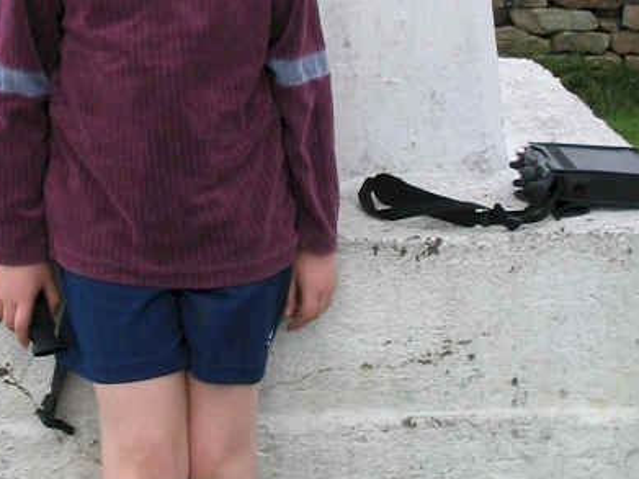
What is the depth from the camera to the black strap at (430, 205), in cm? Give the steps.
Edge pixels: (359, 187), (537, 223)
Physical size across the view ≈ 32.7 cm
Apparent size = √((537 - 359)² + (223 - 187)²) = 182 px
Focal length ≈ 1290 px
Depth = focal length × physical size / apparent size = 1290 × 32.7 / 182 = 231.8 cm
